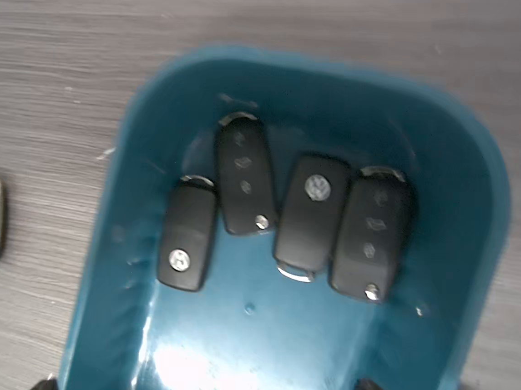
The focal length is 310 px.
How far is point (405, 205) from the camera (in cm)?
15.7
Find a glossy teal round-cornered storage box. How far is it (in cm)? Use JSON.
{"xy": [207, 383], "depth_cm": 20.6}
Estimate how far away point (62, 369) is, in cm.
15.3
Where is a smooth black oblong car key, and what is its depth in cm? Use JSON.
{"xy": [380, 203], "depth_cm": 15.9}
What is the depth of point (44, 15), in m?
0.238
